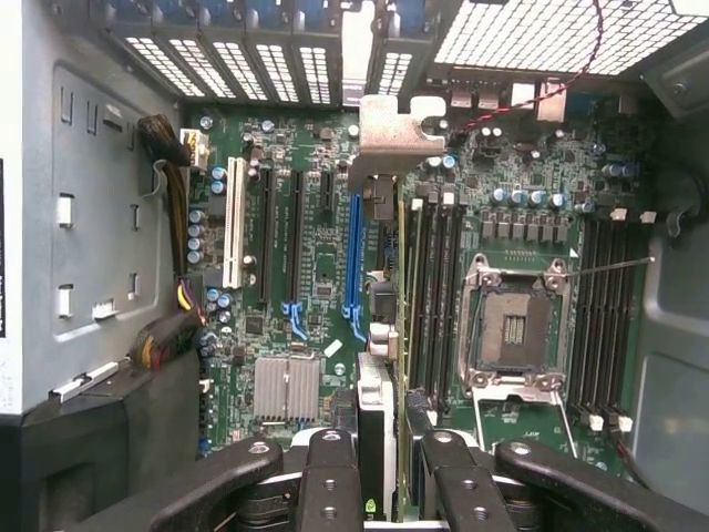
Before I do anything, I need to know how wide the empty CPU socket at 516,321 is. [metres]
About 0.050 m, judging by the image.
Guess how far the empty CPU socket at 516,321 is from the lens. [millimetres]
306 mm.
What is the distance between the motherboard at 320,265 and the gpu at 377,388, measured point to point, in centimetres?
Somewhere around 17.1 cm.
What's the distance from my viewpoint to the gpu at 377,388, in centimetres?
Its depth is about 13.9 cm.
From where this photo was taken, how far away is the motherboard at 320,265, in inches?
It's 11.9 in away.
